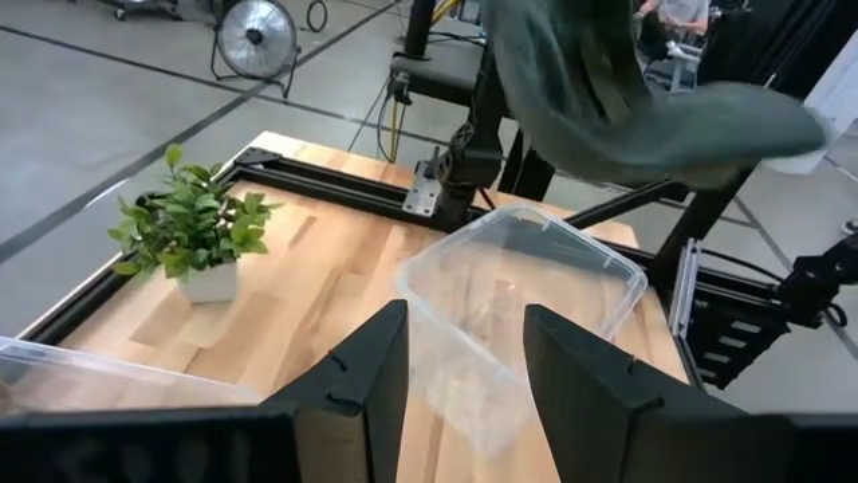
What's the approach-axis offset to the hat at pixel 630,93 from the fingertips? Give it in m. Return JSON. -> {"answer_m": 0.084}
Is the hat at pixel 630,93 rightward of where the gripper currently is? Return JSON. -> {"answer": true}
